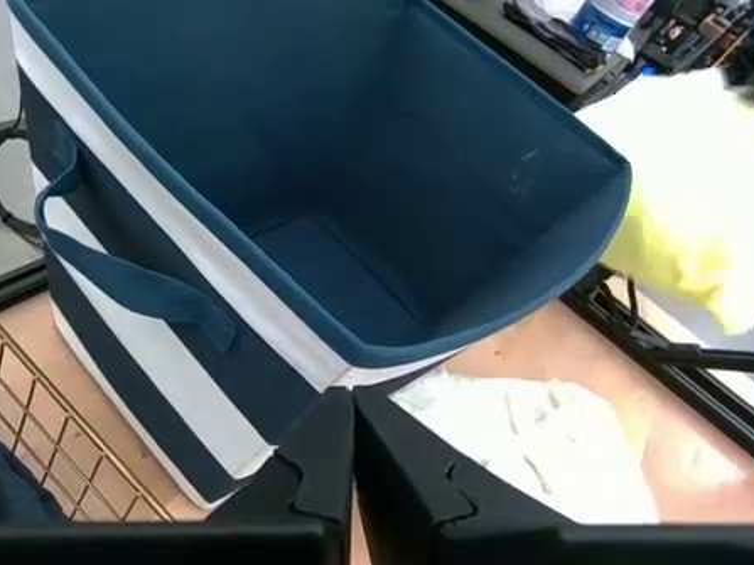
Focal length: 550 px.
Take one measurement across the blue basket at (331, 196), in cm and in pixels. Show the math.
Actual size: about 41.7 cm
Edge pixels: (52, 287), (469, 37)
Apparent size = sqrt((469 - 52)^2 + (287 - 37)^2) = 486 px
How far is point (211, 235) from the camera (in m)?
0.22
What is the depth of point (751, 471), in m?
0.69
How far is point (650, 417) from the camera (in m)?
0.69
